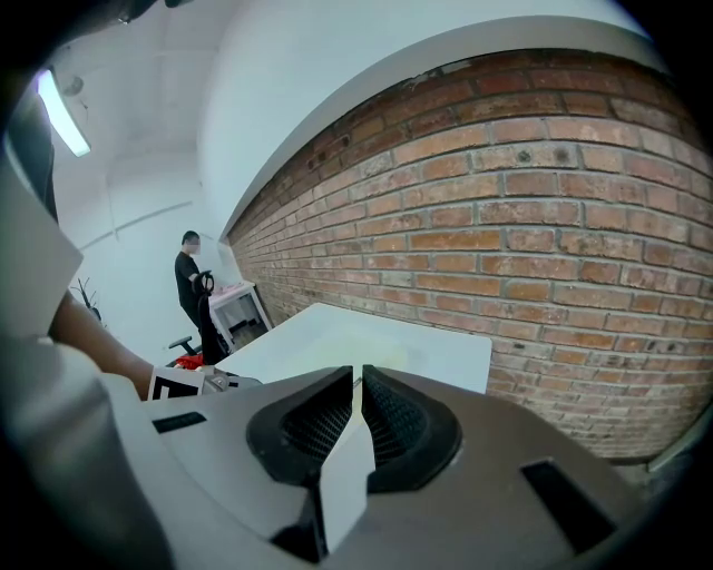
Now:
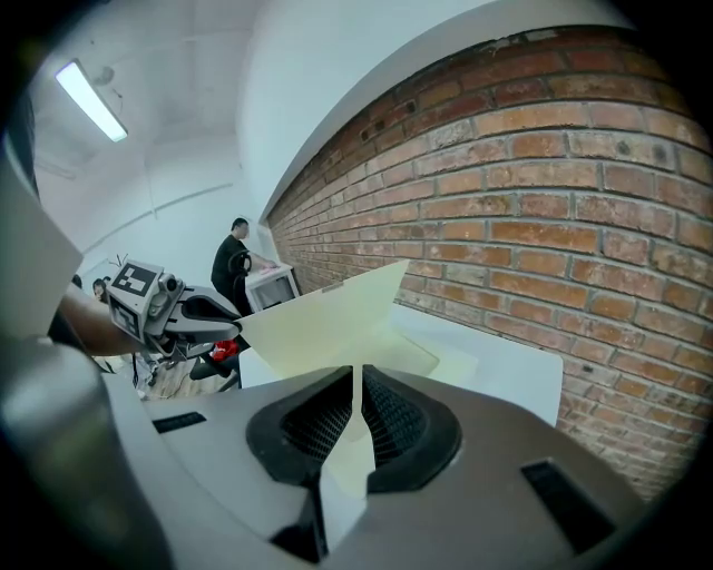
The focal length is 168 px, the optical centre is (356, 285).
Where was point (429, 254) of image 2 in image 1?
[367, 265]
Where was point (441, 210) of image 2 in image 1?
[372, 229]
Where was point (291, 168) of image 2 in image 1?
[248, 192]
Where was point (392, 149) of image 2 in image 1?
[332, 178]
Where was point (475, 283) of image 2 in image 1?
[405, 285]
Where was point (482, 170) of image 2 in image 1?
[400, 194]
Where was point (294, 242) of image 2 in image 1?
[255, 259]
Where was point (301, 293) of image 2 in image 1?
[265, 309]
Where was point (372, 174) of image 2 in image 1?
[318, 198]
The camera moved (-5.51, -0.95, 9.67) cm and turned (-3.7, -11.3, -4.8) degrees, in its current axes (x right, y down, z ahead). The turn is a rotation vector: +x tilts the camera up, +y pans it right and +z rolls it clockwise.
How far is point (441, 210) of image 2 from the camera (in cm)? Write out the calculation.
In image 1: (372, 229)
Lens distortion: too large to triangulate
Estimated depth ≈ 39.7 cm
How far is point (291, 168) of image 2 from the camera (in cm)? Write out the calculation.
In image 1: (248, 192)
Lens distortion: too large to triangulate
Estimated depth ≈ 73.8 cm
